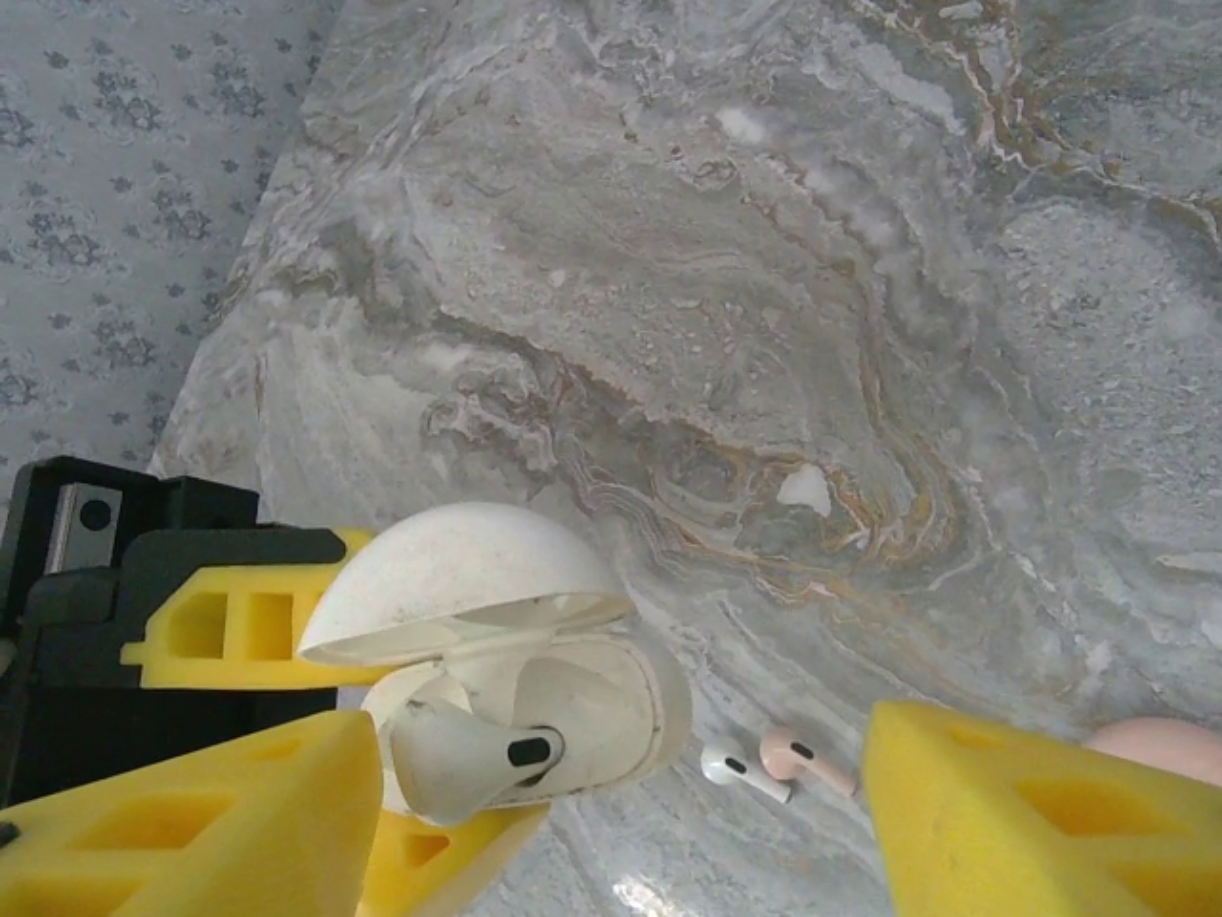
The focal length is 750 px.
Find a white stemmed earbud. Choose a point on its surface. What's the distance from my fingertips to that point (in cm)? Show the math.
Where the fingertips would meet: pixel (622, 741), depth ≈ 9.3 cm
White stemmed earbud: pixel (455, 759), depth ≈ 9.7 cm
Forward = object depth - fingertip depth = 9.7 - 9.3 = 0.4 cm
Right of the fingertips ≈ -2.2 cm
Down from the fingertips ≈ 0.4 cm
Total distance = √(forward² + right² + down²) = √(0.4² + (-2.2)² + 0.4²) = 2.3 cm
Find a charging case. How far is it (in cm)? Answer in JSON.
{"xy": [478, 597], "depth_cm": 9.2}
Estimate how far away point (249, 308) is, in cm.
56.4
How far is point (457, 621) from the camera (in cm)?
9.4
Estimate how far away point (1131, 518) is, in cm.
22.0
